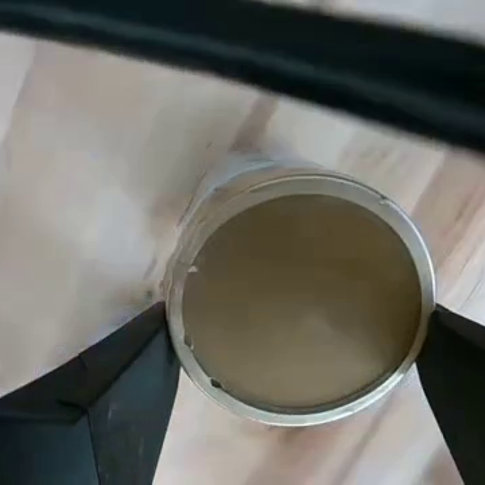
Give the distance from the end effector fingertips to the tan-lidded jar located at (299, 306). It's 1.4 centimetres.
